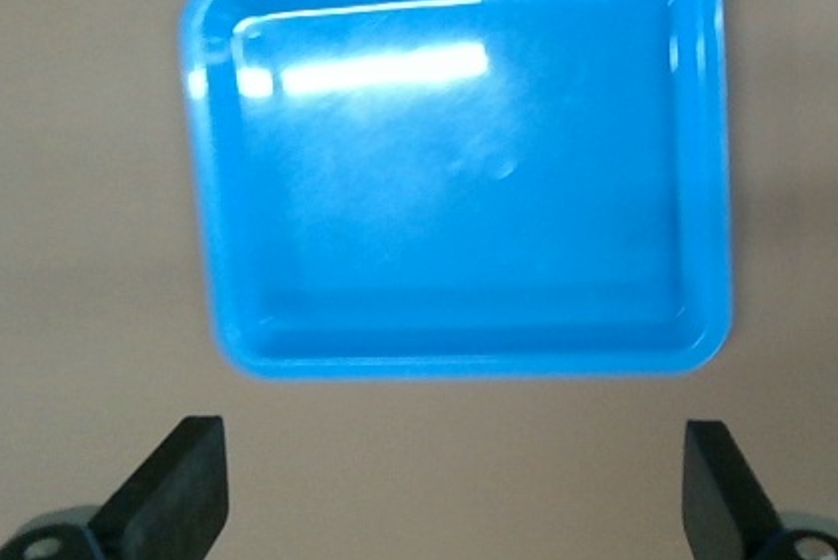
Input: From the wrist camera view, how far is the blue tray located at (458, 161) from the fingertips in mm? Answer in JSON.
Output: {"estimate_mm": 349}
